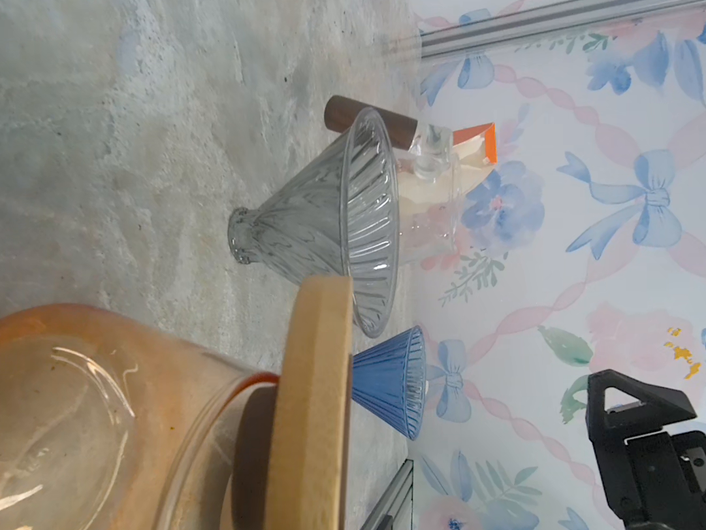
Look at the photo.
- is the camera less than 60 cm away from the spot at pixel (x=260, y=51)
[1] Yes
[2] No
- [1]
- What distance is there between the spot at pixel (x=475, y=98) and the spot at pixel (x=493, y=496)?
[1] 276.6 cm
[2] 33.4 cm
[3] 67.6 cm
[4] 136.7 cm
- [3]
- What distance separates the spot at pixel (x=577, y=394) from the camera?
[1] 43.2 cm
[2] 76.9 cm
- [2]
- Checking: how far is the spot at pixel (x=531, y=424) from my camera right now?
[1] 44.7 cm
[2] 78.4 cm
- [2]
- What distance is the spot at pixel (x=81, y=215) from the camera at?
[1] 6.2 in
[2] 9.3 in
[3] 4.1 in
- [1]
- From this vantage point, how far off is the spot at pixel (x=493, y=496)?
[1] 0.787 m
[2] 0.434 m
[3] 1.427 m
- [1]
